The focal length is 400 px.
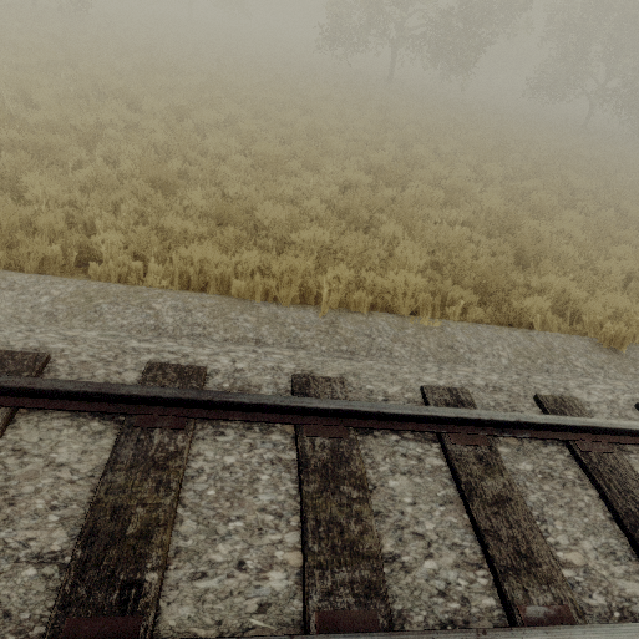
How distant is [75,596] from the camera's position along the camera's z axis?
193 centimetres

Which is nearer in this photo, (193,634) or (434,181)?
(193,634)

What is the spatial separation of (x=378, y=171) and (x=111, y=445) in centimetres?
1021

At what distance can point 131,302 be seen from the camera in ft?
13.8

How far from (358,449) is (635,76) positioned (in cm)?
3399

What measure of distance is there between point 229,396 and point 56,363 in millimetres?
1479

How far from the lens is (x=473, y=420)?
10.7ft

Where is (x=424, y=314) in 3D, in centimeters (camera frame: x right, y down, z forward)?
(144, -5, 551)

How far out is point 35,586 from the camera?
77.8 inches

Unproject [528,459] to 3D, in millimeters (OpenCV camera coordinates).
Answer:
(1768, 1186, 3310)

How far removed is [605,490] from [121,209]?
6887mm

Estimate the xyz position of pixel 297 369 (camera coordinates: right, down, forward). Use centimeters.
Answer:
(-21, 47, 365)

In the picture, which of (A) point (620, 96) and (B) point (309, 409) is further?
(A) point (620, 96)

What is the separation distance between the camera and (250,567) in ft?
7.34

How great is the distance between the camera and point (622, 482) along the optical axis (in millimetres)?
3225

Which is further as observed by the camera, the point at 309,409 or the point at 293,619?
the point at 309,409

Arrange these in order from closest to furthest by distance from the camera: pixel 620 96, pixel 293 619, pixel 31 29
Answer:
pixel 293 619
pixel 31 29
pixel 620 96

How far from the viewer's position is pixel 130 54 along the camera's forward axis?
1694 centimetres

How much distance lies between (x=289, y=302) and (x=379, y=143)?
996 cm

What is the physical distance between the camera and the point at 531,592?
7.77 feet

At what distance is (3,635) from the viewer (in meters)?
1.80

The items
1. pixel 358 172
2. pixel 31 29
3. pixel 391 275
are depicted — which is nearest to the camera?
pixel 391 275

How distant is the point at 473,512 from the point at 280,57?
107 feet
